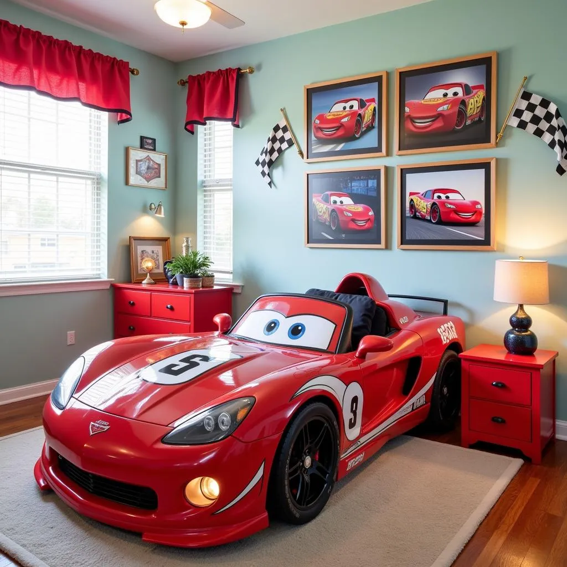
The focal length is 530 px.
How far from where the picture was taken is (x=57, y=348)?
13.7ft

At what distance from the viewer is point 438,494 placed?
239 centimetres

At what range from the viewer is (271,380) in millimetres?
2057

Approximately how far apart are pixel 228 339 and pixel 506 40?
2.62 meters

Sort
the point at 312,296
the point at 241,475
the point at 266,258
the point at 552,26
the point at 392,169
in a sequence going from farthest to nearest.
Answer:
the point at 266,258
the point at 392,169
the point at 552,26
the point at 312,296
the point at 241,475

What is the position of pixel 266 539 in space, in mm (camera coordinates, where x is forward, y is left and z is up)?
(1990, 66, -966)

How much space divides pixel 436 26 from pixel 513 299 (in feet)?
6.54

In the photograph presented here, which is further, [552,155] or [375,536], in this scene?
[552,155]

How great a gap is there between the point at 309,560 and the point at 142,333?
2887mm

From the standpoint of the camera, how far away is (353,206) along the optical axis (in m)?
4.02

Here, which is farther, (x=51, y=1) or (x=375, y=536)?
(x=51, y=1)

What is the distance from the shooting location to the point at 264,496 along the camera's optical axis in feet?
6.22

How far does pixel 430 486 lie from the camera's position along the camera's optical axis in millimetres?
2471

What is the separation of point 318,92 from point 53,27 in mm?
2073

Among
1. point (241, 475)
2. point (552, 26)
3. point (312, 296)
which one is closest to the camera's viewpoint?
point (241, 475)

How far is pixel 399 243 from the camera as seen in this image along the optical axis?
151 inches

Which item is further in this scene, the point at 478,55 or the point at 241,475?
the point at 478,55

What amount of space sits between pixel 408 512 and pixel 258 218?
9.58 ft

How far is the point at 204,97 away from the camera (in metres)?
4.71

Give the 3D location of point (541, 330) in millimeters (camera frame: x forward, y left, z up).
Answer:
(3316, -1627, -295)

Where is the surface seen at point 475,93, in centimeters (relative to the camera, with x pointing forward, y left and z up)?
(349, -127, 126)

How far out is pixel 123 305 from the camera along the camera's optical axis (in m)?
4.50

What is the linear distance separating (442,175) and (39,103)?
10.0 feet
